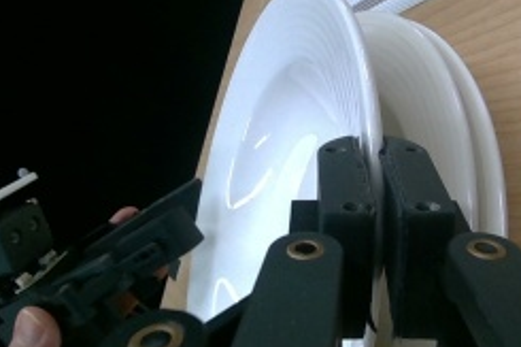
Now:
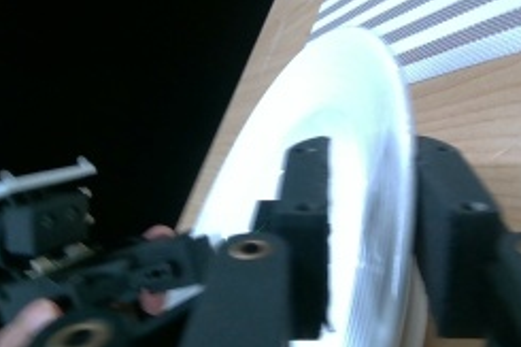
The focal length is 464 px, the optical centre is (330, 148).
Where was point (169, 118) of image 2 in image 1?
[161, 101]
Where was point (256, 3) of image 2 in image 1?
out of view
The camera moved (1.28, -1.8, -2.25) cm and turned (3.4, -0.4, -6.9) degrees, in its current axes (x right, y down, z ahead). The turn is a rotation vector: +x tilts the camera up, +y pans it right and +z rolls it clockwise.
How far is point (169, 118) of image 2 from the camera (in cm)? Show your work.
Match in image 1: (161, 101)
Lens distortion: small
With the camera's turn undone = (161, 101) rotated by (-3.4, 0.4, 6.9) degrees = (171, 109)
Disparity in y = 109 - 118 = -9 px, too small to triangulate
Depth by eye ≈ 112.7 cm
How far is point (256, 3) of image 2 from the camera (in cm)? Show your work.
Match in image 1: out of view, so can't triangulate
Depth by eye ≈ 122.8 cm
